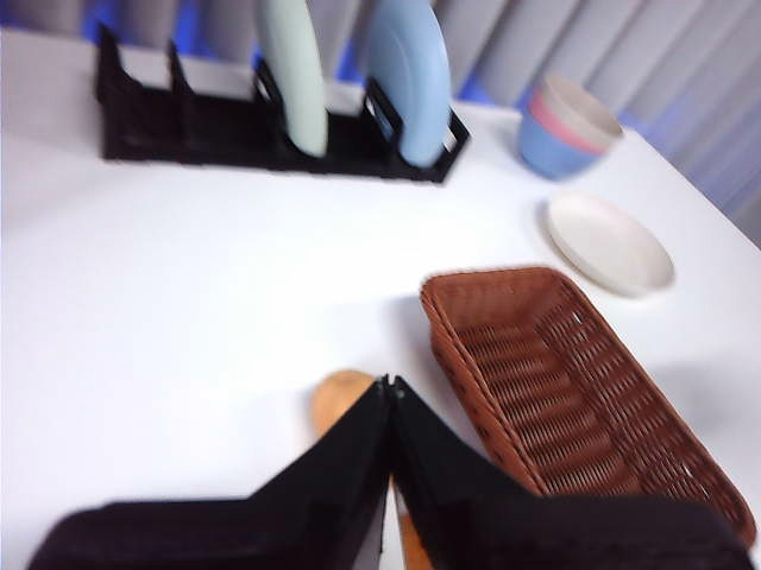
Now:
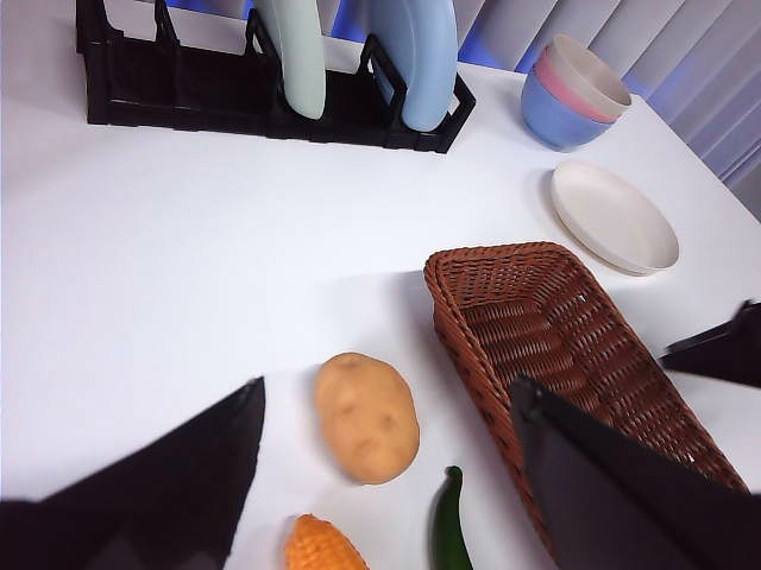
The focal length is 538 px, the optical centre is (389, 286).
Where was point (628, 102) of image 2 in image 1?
[619, 135]
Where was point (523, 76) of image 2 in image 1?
[519, 114]
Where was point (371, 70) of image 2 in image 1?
[371, 111]
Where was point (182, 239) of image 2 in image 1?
[189, 265]
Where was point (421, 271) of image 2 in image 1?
[417, 293]
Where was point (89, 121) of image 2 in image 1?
[104, 158]
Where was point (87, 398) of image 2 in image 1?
[95, 412]
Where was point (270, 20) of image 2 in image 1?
[274, 66]
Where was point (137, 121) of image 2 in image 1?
[147, 158]
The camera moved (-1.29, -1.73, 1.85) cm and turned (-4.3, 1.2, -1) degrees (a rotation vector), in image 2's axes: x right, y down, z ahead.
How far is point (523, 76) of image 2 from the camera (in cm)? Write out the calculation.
Match in image 1: (519, 114)
Lens distortion: small
With the camera's turn undone = (519, 114) rotated by (4.3, -1.2, 1) degrees = (514, 72)
Shift in x = 514 - 523 = -9 px, too small to triangulate
Estimated depth ≈ 95.9 cm
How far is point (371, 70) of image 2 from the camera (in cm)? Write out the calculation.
Match in image 1: (371, 111)
Lens distortion: small
With the camera's turn undone = (371, 111) rotated by (4.3, -1.2, 1) degrees = (363, 65)
Shift in x = 363 - 371 = -8 px, too small to triangulate
Estimated depth ≈ 69.2 cm
